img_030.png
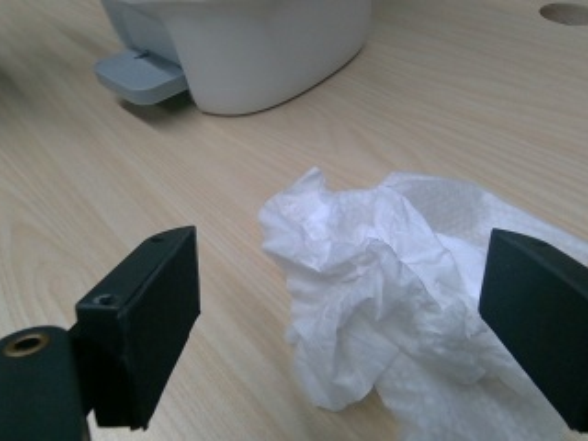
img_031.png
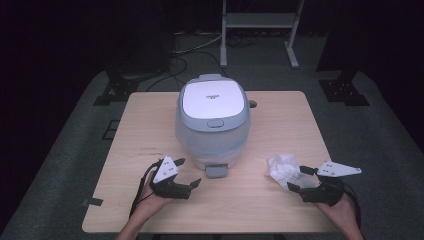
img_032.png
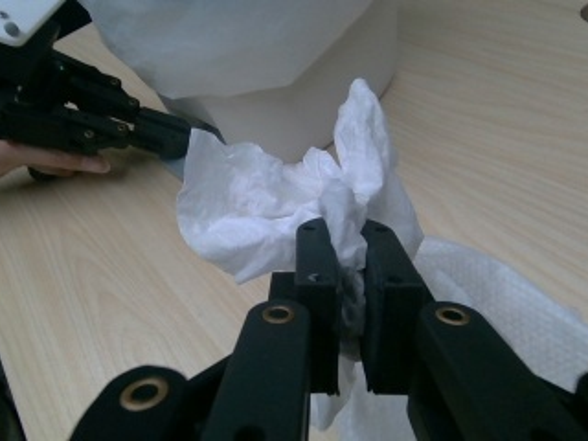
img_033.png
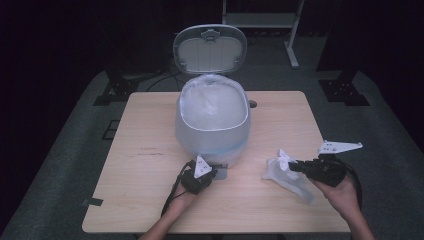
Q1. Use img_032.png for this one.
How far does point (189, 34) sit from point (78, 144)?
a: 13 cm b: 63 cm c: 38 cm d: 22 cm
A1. a

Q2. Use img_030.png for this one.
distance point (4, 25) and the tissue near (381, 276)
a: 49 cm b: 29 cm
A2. a

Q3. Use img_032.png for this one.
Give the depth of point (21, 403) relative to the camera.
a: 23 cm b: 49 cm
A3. a

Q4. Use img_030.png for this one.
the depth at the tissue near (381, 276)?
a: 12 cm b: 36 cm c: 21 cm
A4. a

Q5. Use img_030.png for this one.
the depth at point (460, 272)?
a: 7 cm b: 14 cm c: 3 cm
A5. b

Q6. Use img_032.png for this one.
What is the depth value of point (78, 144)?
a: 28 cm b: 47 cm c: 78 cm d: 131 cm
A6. a

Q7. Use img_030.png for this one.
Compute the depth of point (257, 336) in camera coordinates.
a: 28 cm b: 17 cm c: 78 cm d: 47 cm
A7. b

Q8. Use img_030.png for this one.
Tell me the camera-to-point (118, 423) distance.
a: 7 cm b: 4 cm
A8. a

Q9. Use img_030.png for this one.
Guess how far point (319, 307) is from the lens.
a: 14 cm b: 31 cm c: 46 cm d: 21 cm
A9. a

